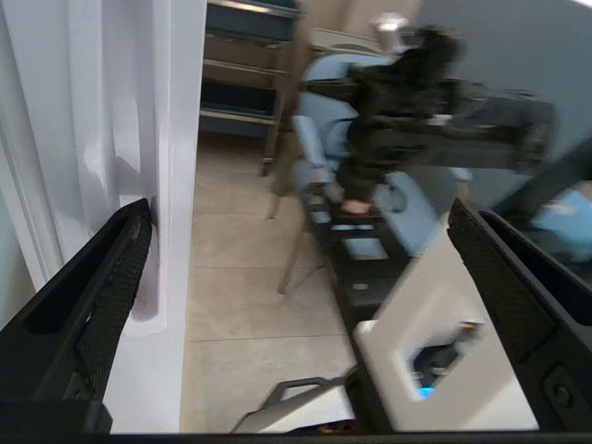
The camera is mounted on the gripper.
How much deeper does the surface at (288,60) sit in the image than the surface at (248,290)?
0.38 meters
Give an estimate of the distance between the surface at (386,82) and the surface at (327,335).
1.23 meters
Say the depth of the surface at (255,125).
2.18 meters
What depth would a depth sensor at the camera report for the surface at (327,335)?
1.60 meters
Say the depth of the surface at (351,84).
0.55 meters
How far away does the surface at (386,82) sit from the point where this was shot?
0.55 meters
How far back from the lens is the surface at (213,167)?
2.19 meters
